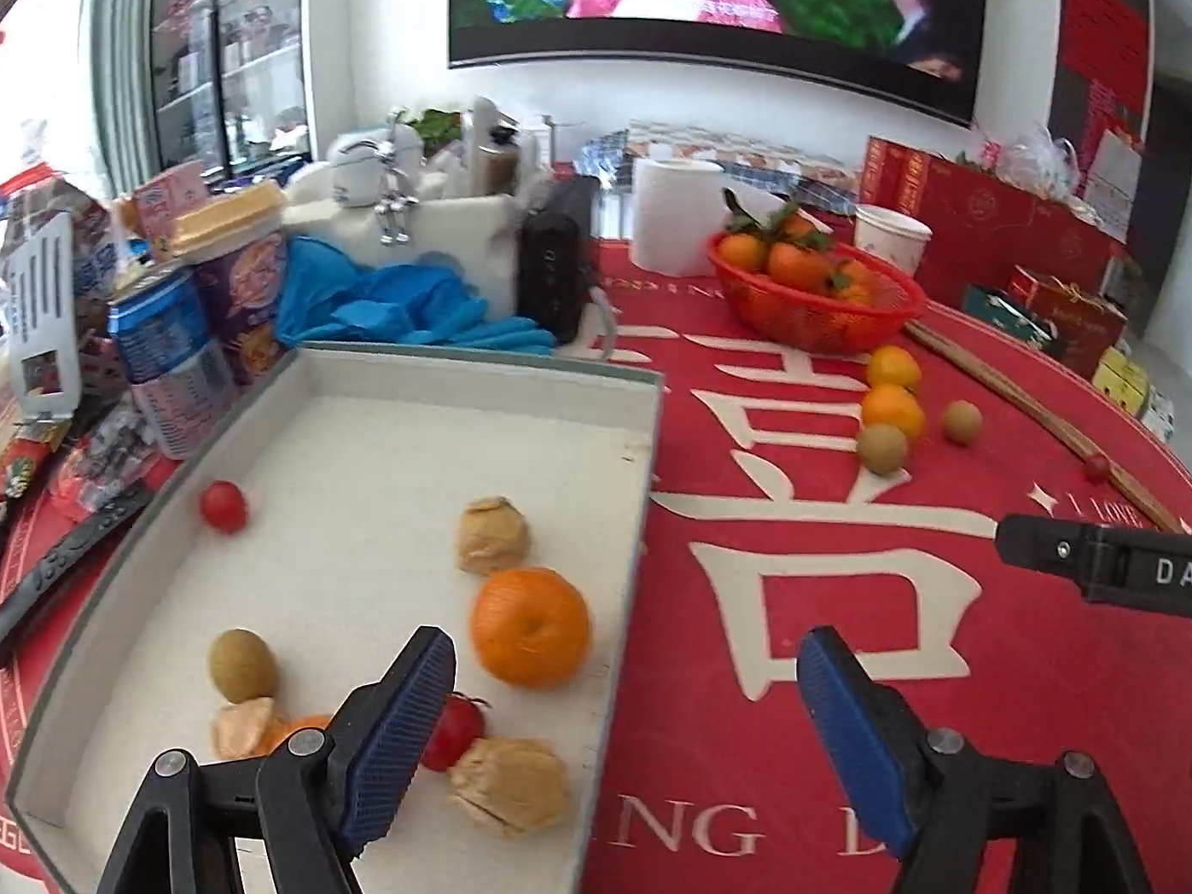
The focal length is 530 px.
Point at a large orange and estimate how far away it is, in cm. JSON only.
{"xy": [532, 626], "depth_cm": 14.4}
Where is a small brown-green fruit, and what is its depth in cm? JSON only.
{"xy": [243, 664], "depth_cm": 13.0}
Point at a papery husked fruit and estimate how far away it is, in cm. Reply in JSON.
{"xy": [511, 786], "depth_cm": 11.3}
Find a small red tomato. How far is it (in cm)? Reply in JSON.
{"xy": [457, 722], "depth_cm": 12.9}
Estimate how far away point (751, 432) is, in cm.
26.4
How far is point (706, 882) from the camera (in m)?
0.117
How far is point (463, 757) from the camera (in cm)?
11.9
